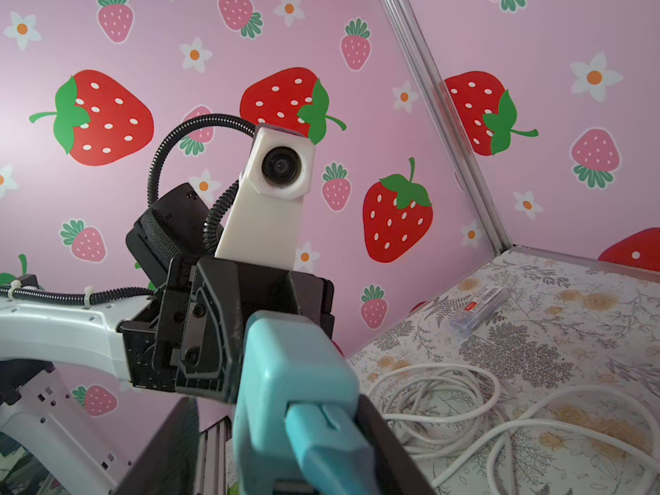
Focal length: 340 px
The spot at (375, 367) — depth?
About 678 millimetres.
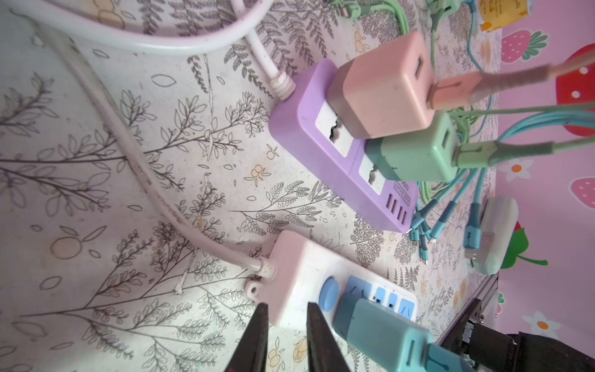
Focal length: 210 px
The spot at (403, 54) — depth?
About 92 millimetres.
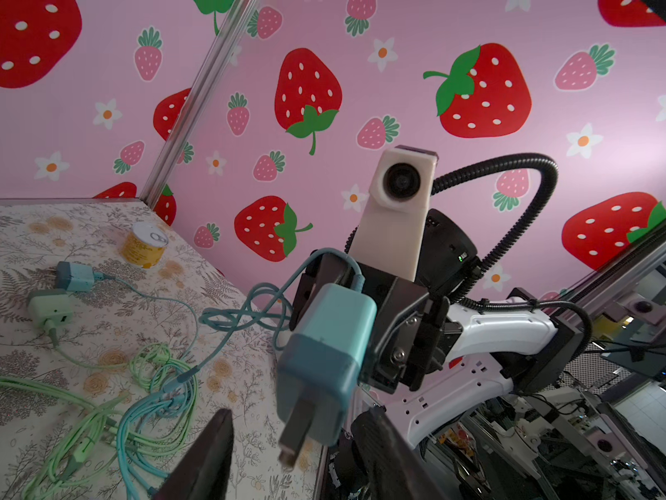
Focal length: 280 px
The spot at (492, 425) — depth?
About 1260 millimetres.
